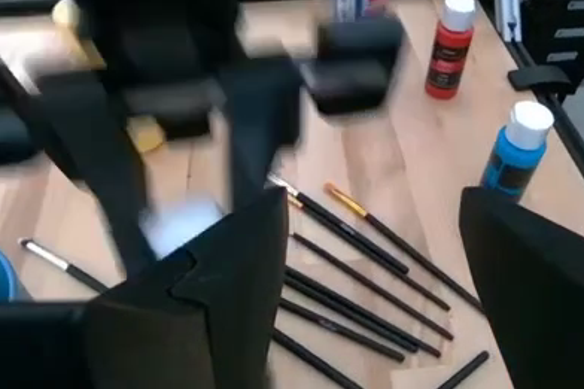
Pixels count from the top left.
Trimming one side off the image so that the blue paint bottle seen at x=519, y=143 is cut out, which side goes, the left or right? right
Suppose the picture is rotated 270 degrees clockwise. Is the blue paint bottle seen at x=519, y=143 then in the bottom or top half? top
